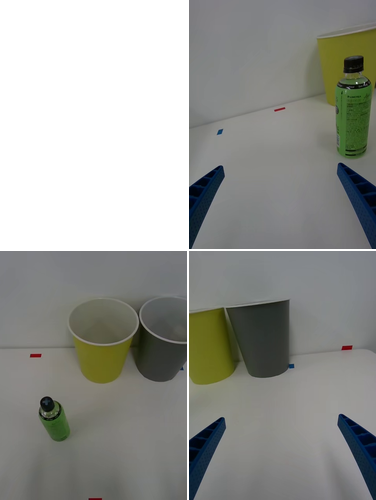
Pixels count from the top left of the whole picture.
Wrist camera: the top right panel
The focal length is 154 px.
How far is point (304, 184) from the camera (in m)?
0.302
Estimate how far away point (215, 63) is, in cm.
54.7
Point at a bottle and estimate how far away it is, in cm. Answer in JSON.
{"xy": [353, 108], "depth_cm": 27.0}
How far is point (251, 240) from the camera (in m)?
0.231
